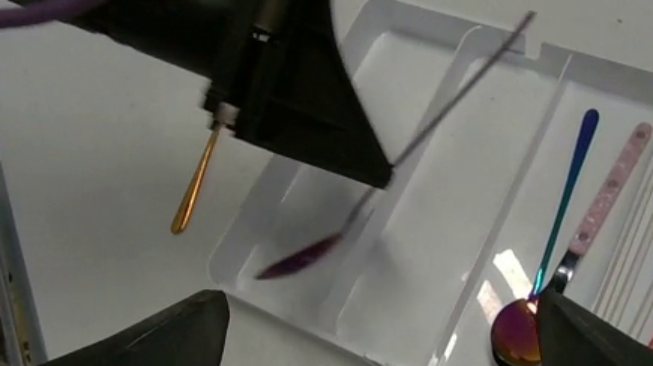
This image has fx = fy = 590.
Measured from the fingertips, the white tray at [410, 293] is 27.1 cm away.
